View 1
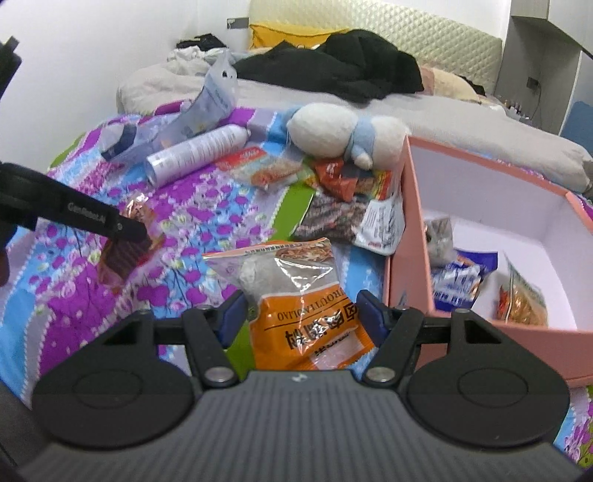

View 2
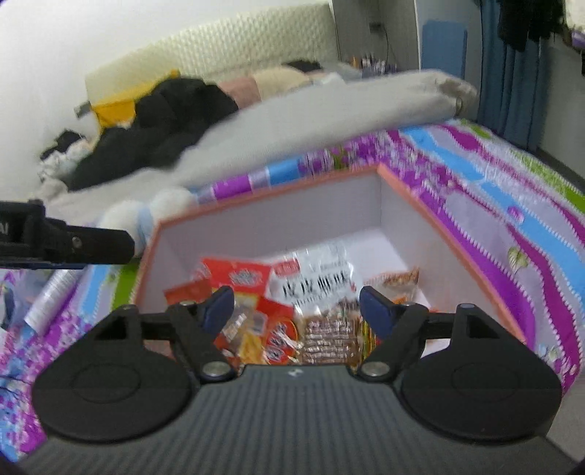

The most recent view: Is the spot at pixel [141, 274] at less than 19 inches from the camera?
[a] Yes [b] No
a
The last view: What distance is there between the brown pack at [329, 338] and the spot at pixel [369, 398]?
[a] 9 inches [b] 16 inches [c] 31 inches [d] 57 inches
a
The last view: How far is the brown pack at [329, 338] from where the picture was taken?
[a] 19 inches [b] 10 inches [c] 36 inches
b
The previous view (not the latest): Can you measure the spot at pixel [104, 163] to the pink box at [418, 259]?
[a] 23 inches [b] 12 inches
a
